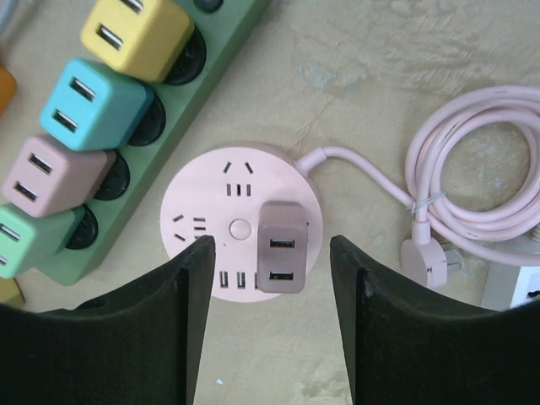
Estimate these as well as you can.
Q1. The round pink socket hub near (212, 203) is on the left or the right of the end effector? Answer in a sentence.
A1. To reach the round pink socket hub near (212, 203), the hand has to go left.

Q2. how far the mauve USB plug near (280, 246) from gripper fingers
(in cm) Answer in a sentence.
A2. The mauve USB plug near (280, 246) is located 2.4 centimeters from the end effector's fingertips.

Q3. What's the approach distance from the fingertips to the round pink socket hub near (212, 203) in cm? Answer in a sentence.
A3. To be level with the round pink socket hub near (212, 203), the gripper must still advance 5.4 centimeters.

